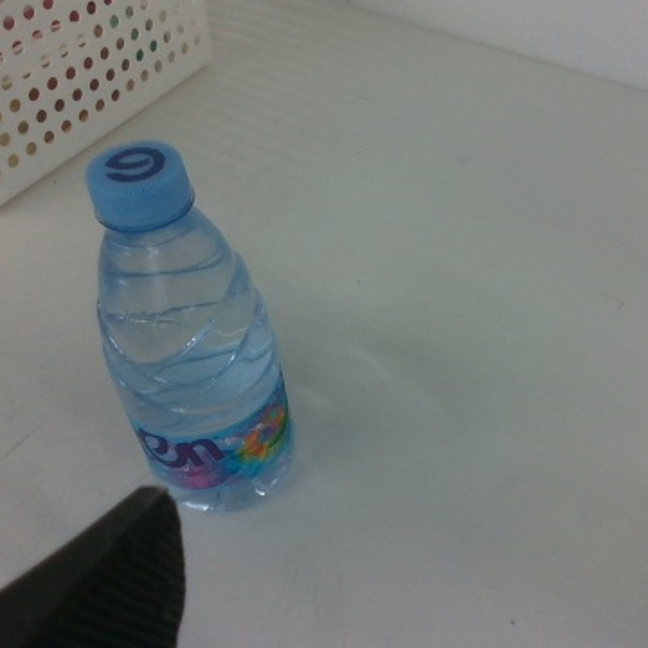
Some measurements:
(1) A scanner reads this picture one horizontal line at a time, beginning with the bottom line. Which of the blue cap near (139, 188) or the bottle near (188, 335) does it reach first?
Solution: the bottle
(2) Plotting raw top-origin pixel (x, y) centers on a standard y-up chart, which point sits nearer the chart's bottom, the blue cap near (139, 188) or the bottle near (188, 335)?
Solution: the blue cap
